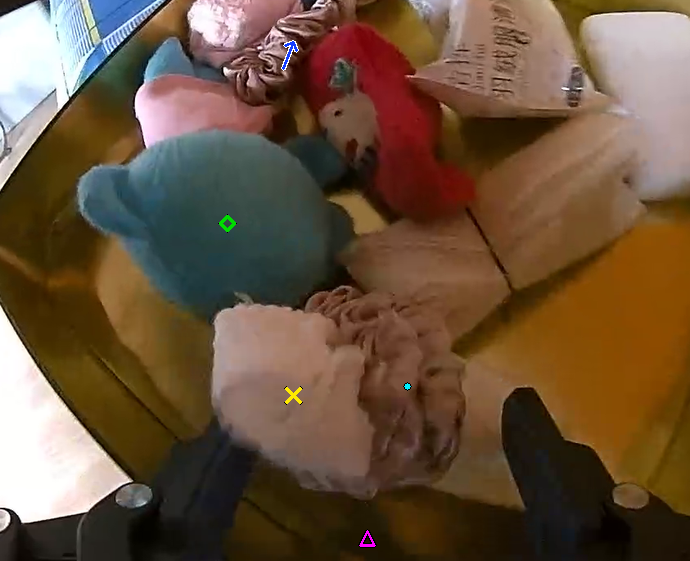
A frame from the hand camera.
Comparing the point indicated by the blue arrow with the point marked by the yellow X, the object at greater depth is the point indicated by the blue arrow.
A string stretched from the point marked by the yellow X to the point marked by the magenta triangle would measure 3.1 inches.
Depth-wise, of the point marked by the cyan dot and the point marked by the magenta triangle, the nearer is the point marked by the cyan dot.
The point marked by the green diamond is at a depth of 5.6 inches.
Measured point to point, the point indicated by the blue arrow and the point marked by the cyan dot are 5.8 inches apart.
